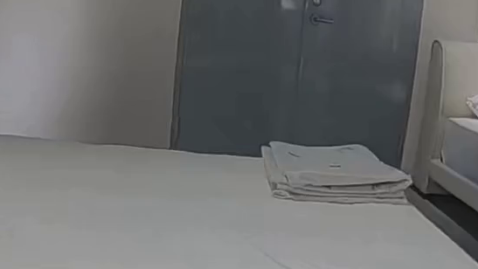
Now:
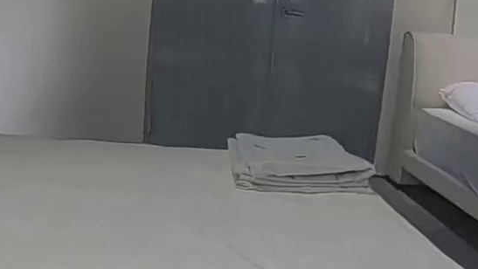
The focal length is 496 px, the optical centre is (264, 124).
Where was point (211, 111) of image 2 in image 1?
[238, 117]
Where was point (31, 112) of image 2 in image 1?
[58, 115]
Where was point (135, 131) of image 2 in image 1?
[163, 136]
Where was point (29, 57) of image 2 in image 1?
[57, 60]
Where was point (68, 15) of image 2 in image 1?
[97, 19]
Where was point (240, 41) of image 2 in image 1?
[269, 48]
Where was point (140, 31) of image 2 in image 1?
[168, 35]
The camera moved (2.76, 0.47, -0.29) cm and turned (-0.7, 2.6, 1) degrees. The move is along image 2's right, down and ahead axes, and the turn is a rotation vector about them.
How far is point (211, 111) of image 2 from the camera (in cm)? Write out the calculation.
In image 1: (238, 117)
Lens distortion: small
Without the rotation = (238, 117) rotated by (0.7, -2.6, -1) degrees = (215, 112)
Disparity in x = 215 - 211 = 4 px, too small to triangulate
Depth by eye: about 290.6 cm
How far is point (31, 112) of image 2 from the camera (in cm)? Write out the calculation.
In image 1: (58, 115)
Lens distortion: too large to triangulate
Depth by eye: about 272.2 cm
